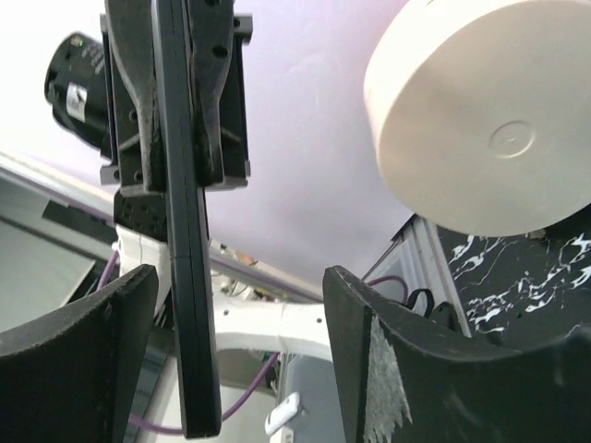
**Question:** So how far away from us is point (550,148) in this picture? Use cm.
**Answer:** 39.0 cm.

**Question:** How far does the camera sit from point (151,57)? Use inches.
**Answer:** 6.7 in.

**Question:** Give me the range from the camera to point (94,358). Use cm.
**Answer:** 8.8 cm.

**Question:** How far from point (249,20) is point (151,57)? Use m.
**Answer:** 0.074 m.

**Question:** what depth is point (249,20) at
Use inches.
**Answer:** 8.7 in.

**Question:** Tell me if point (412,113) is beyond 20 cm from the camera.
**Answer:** Yep.

